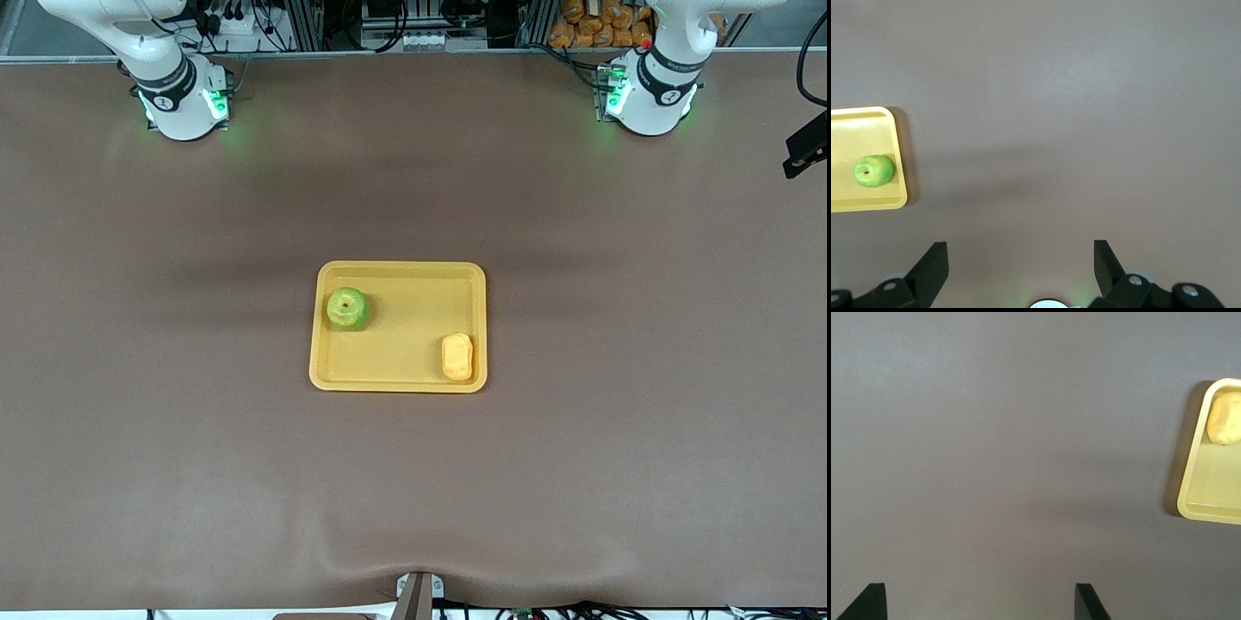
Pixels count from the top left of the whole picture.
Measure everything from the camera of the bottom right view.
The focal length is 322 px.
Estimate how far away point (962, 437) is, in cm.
62.0
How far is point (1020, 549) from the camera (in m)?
0.667
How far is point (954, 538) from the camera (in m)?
0.668
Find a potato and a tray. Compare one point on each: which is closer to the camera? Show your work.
Potato: pixel (1229, 417), depth ≈ 55.7 cm
Tray: pixel (1222, 492), depth ≈ 62.0 cm
Compare the depths: 55.7 < 62.0
Closer: potato
